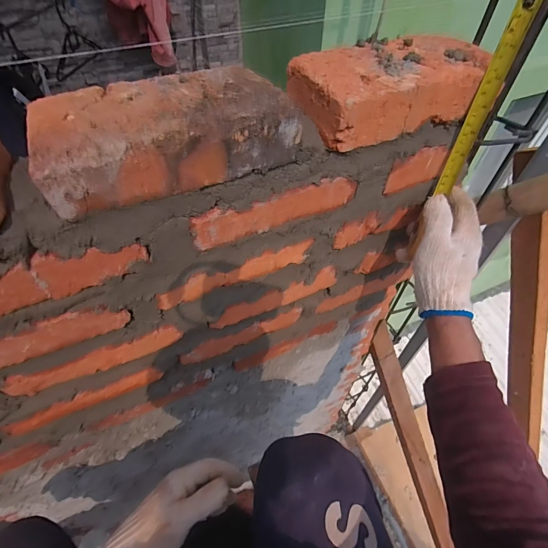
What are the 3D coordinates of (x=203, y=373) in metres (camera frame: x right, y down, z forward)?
(-0.111, 0.156, 0.514)

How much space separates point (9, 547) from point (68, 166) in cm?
44.3

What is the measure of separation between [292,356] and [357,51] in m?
0.463

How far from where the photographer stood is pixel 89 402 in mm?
432

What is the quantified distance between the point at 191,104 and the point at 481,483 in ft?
1.318

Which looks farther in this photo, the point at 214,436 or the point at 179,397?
the point at 214,436

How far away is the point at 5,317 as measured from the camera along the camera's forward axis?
11.06 inches

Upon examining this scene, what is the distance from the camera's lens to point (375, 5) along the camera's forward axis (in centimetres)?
89.1

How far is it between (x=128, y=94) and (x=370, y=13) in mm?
937

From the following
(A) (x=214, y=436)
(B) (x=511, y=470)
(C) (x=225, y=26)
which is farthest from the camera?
(C) (x=225, y=26)

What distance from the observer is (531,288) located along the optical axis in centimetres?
62.3

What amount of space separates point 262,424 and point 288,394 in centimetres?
15.1

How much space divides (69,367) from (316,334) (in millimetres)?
378

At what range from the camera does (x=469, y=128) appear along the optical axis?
341mm

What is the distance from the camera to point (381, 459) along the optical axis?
237.5 cm

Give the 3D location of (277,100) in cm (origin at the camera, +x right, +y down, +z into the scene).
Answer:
(0.3, -14.1, 26.5)

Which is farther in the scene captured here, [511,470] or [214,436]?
[214,436]

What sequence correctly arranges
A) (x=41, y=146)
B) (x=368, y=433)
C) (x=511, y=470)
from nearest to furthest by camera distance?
(x=41, y=146) → (x=511, y=470) → (x=368, y=433)

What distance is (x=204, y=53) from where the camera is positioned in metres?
1.463

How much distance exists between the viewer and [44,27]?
3.838 feet

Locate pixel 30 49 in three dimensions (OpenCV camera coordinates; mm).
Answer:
(-870, -803, 1167)

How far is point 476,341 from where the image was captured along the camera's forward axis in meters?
0.339

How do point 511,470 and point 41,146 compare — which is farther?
point 511,470
